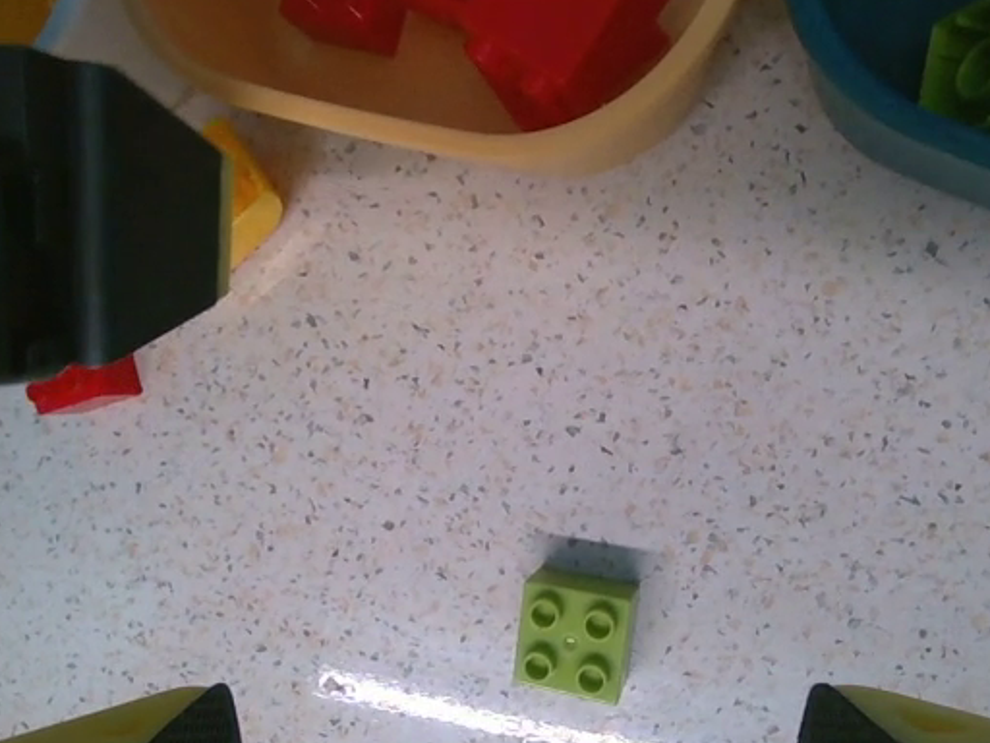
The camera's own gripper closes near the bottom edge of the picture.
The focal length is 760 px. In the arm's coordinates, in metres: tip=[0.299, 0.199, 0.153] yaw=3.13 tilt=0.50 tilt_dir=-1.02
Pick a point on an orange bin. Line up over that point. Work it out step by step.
Orange bin: pixel (468, 142)
Spot straight below the gripper: (649, 537)
Gap right in the image ≈ -0.031 m
Gap up in the image ≈ 0.099 m
Image right, in the arm's axes = (cos(yaw), sin(yaw)) = (cos(3.13), sin(3.13)) = (-1.000, 0.012)
Image up, in the arm's axes = (-sin(yaw), cos(yaw)) = (-0.012, -1.000)
Move = gap right × image right + gap up × image up = -0.031 × (-1.000, 0.012) + 0.099 × (-0.012, -1.000) = (0.030, -0.099) m
Goal = tip + move = (0.299, 0.199) + (0.030, -0.099) = (0.329, 0.100) m
Distance to move = √(0.030² + (-0.099)²) = 0.103 m
Lined up already (within 0.02 m)? 0.103 ≥ 0.02, so no
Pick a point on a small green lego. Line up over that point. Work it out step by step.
Small green lego: pixel (577, 637)
Spot straight below the gripper: (649, 537)
Gap right in the image ≈ -0.019 m
Gap up in the image ≈ -0.027 m
Image right, in the arm's axes = (cos(yaw), sin(yaw)) = (cos(3.13), sin(3.13)) = (-1.000, 0.012)
Image up, in the arm's axes = (-sin(yaw), cos(yaw)) = (-0.012, -1.000)
Move = gap right × image right + gap up × image up = -0.019 × (-1.000, 0.012) + (-0.027) × (-0.012, -1.000) = (0.019, 0.027) m
Goal = tip + move = (0.299, 0.199) + (0.019, 0.027) = (0.318, 0.226) m
Distance to move = √(0.019² + 0.027²) = 0.033 m
Lined up already (within 0.02 m)? 0.033 ≥ 0.02, so no
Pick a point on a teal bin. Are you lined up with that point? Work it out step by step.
Teal bin: pixel (913, 134)
Spot straight below the gripper: (649, 537)
Gap right in the image ≈ 0.059 m
Gap up in the image ≈ 0.091 m
Image right, in the arm's axes = (cos(yaw), sin(yaw)) = (cos(3.13), sin(3.13)) = (-1.000, 0.012)
Image up, in the arm's axes = (-sin(yaw), cos(yaw)) = (-0.012, -1.000)
Move = gap right × image right + gap up × image up = 0.059 × (-1.000, 0.012) + 0.091 × (-0.012, -1.000) = (-0.060, -0.090) m
Goal = tip + move = (0.299, 0.199) + (-0.060, -0.090) = (0.239, 0.109) m
Distance to move = √((-0.060)² + (-0.090)²) = 0.108 m
Lined up (within 0.02 m)? 0.108 ≥ 0.02, so no
